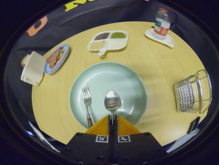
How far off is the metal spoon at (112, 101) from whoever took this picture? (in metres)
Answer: 0.171
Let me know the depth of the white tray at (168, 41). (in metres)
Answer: 0.210
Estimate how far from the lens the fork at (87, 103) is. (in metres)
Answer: 0.193
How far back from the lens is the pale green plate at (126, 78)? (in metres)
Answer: 0.190
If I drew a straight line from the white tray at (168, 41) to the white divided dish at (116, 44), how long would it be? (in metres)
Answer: 0.269
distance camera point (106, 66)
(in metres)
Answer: 0.205
